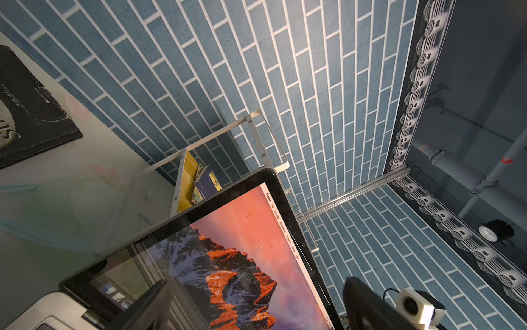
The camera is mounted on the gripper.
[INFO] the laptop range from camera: 197 millimetres
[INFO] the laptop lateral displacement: left by 30 millimetres
